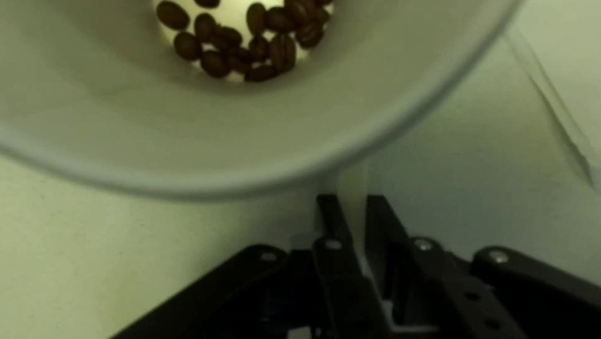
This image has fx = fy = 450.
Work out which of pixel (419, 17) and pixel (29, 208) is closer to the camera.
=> pixel (419, 17)
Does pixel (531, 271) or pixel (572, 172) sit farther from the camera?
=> pixel (572, 172)
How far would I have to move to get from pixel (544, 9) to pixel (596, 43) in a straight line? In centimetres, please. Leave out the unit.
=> 2.2
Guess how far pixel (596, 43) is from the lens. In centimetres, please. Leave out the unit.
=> 16.6
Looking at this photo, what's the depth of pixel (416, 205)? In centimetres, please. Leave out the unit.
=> 17.4
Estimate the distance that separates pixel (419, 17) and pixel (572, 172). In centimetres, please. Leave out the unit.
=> 13.2
